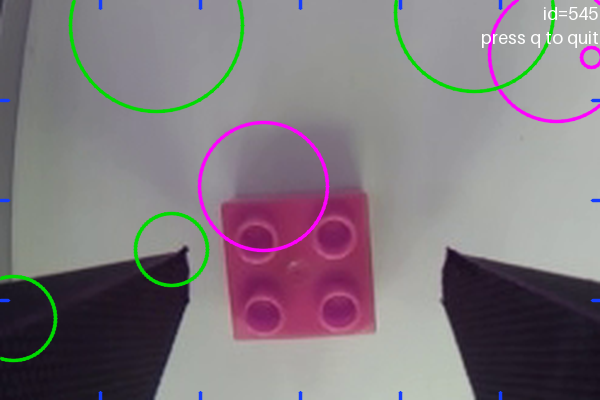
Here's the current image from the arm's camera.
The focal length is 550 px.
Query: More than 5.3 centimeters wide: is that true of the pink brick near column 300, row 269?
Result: nope
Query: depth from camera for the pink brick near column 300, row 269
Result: 11.4 centimeters
